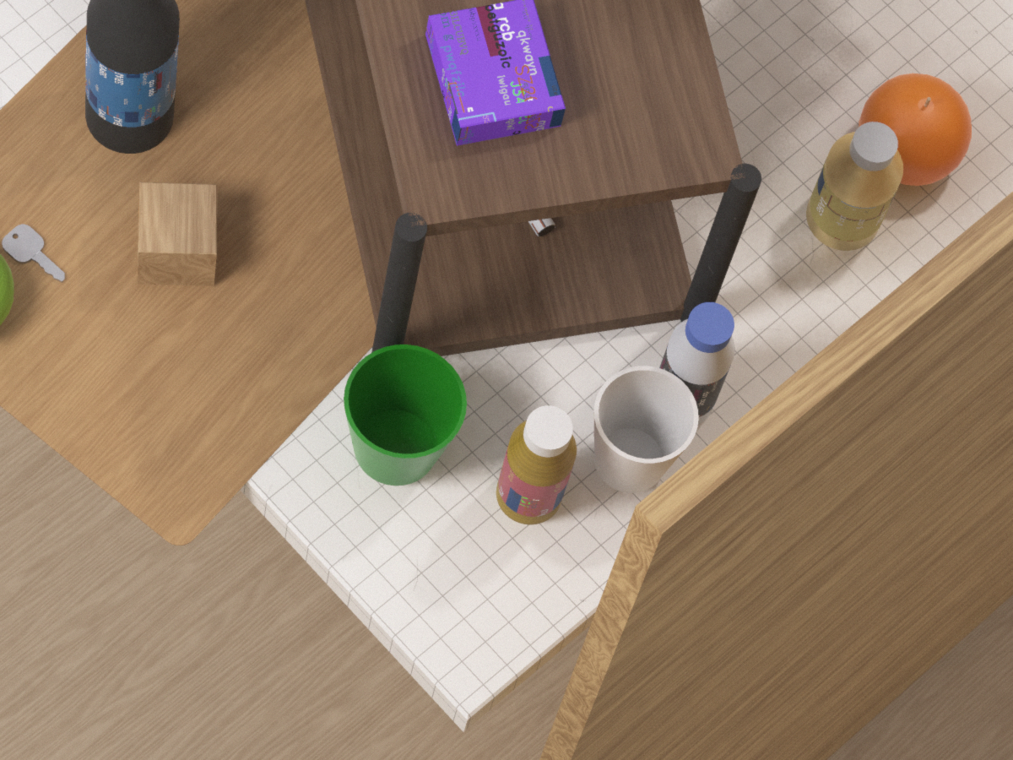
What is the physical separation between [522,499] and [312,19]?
15.15 inches

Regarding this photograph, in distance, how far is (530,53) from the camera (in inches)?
93.31

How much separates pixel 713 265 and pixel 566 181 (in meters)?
0.156

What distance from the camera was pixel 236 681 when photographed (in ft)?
10.902

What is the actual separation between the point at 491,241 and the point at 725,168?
236 mm

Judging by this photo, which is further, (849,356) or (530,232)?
(530,232)

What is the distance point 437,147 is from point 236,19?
12.44 inches

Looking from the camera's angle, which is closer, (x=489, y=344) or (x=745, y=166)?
(x=745, y=166)

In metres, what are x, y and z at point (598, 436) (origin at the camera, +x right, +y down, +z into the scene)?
(0.060, 0.036, 2.457)

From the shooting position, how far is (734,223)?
2.419m

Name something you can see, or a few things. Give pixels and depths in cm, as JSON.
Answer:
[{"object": "bottle", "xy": [702, 354], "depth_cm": 245.1}, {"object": "key", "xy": [29, 250], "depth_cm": 253.9}]

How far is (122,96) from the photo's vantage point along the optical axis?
2.503m

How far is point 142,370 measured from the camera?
2.518 m

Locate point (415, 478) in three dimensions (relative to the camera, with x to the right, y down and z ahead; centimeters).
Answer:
(-5.9, 6.4, 249.6)

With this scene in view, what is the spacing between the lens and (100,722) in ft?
10.810

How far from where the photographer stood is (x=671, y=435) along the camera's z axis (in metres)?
2.508

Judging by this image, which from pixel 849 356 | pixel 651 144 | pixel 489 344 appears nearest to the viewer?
pixel 849 356

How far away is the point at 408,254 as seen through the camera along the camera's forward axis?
7.730ft
